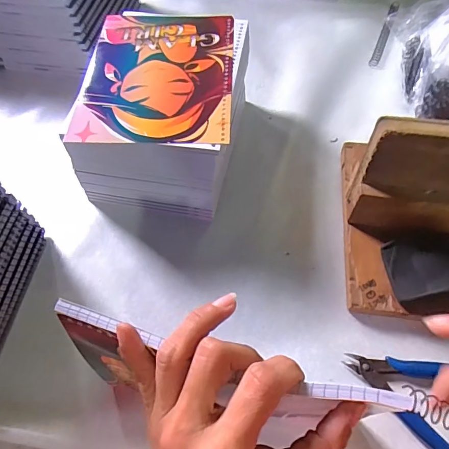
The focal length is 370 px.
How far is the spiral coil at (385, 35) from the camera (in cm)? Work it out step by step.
Edge pixels: (397, 2), (372, 67)
True span ~ 10.6 cm
Span in the image = sqrt((397 - 372)**2 + (67 - 2)**2) = 70 px
Depth = focal length * true span / span in the image = 370 * 10.6 / 70 = 56.0 cm
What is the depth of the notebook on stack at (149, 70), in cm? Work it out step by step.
Edge pixels: (78, 93), (232, 93)
True span ~ 15.5 cm
Span in the image = 232 - 78 = 154 px
Depth = focal length * true span / span in the image = 370 * 15.5 / 154 = 37.2 cm
